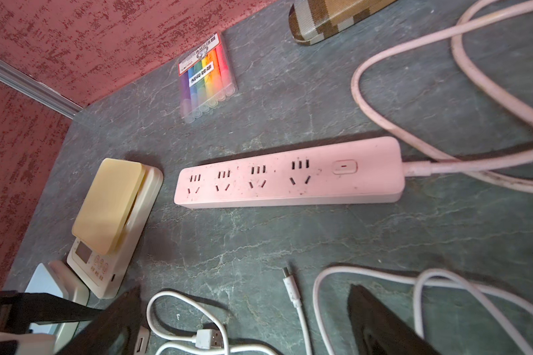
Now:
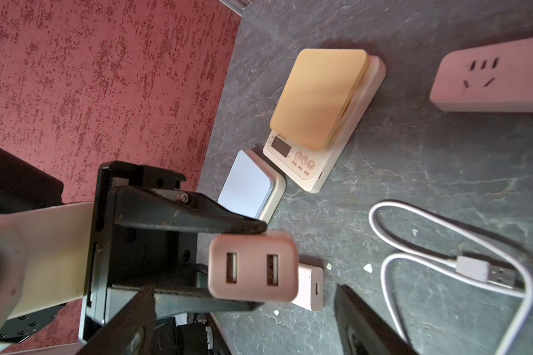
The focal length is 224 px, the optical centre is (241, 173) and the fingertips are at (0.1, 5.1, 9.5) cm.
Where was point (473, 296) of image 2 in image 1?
out of view
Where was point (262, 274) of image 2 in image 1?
out of view
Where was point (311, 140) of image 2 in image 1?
[100, 247]
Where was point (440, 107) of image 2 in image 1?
[184, 206]
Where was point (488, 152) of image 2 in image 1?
[211, 236]
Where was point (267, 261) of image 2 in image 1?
out of view
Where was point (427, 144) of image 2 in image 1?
[183, 234]
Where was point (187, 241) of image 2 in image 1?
out of view
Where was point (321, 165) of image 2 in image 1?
[112, 267]
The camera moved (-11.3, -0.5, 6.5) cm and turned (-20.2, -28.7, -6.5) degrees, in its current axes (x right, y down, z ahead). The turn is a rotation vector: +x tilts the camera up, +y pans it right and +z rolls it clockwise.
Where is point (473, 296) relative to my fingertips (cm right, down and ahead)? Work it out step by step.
In image 1: out of view, so can't triangulate
Depth by eye ≈ 17.8 cm
Right of the camera ≈ 18.5 cm
Down from the camera ≈ 9.1 cm
Offset = (right, down, depth) - fingertips = (18.5, 9.1, 17.8) - (0.1, 5.1, 9.5) = (18.4, 4.0, 8.3) cm
If I closed now, would that point be between the fingertips? no
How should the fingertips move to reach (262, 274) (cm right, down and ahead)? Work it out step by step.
In image 1: out of view, so can't triangulate
Depth by eye ≈ 9.5 cm
Right of the camera ≈ 0.9 cm
Down from the camera ≈ 4.0 cm
Offset = (right, down, depth) - fingertips = (0.9, 4.0, 9.5) - (0.1, 5.1, 9.5) = (0.8, -1.1, 0.0) cm
If I closed now, would that point be between the fingertips? maybe
